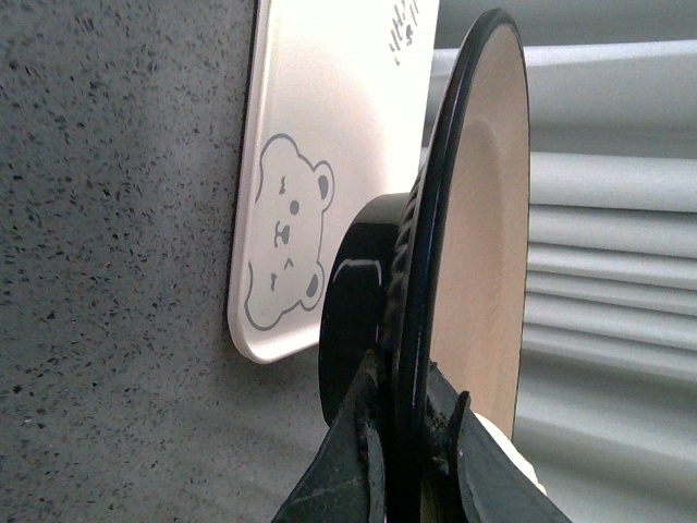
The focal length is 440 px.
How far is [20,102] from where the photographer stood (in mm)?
124

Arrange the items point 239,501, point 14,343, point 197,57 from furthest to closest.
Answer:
point 239,501, point 197,57, point 14,343

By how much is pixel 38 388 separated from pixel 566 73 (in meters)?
0.483

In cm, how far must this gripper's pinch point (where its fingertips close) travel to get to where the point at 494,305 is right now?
16.6

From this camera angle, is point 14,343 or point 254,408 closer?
point 14,343

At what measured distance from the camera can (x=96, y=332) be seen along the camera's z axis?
15.6 centimetres

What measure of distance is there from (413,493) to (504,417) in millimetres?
205

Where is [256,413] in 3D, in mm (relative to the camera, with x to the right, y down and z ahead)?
(-57, 90, 266)

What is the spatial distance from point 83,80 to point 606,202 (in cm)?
42.6

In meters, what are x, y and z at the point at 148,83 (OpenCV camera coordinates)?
(-0.076, -0.070, 0.164)

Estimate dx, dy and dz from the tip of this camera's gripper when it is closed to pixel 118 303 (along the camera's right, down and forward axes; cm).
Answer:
(-9.5, -0.9, 6.3)

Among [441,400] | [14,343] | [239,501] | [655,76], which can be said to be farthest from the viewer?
[655,76]

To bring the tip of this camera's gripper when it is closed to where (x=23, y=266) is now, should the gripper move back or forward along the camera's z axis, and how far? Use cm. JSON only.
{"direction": "forward", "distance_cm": 3.0}

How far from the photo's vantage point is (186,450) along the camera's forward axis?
0.210m

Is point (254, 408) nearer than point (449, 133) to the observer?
No

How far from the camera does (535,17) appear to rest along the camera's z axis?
0.476 m

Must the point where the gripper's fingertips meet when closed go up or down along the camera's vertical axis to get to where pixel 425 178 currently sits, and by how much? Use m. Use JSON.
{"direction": "up", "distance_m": 0.039}

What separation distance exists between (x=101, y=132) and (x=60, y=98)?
0.053 ft

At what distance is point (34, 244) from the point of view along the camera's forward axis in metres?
0.133

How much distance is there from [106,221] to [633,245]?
42.7cm

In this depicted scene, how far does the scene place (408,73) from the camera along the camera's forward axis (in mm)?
429

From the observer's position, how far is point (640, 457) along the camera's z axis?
0.424 meters

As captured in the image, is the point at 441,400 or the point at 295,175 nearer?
the point at 441,400

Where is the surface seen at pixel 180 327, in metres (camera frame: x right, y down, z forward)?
(-0.076, 0.027, 0.196)

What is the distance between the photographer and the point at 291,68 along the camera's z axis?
239 mm

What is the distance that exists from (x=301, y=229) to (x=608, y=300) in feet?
1.030

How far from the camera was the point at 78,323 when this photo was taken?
150mm
